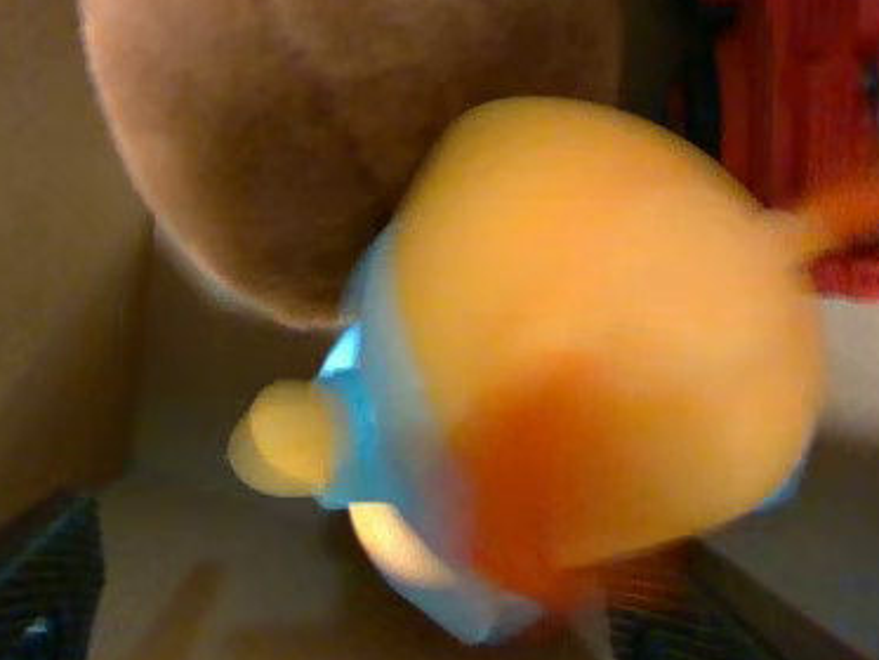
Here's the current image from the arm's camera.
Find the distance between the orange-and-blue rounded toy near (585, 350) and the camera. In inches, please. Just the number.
3
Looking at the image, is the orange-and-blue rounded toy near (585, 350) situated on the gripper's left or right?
right
